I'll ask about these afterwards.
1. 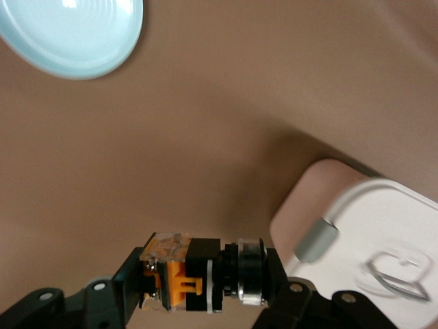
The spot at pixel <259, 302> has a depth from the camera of 13.2 cm.
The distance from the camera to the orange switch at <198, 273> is 12.7 cm.
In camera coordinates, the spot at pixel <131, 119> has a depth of 40.3 cm.
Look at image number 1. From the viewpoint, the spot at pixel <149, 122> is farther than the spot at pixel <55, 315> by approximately 31.0 cm.
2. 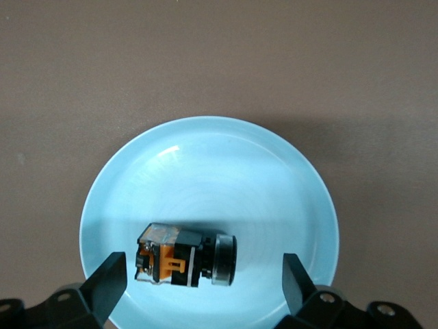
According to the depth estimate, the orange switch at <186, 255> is 17.2 cm from the camera.
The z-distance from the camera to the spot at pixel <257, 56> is 19.1 cm.
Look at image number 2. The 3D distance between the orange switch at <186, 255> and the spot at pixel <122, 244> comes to 5.8 cm.
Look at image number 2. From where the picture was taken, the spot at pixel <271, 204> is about 19.5 cm away.
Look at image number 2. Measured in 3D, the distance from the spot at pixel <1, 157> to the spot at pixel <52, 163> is 3.9 cm.
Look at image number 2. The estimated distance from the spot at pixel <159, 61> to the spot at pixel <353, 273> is 22.1 cm.
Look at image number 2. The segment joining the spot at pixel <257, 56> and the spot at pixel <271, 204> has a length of 10.8 cm.
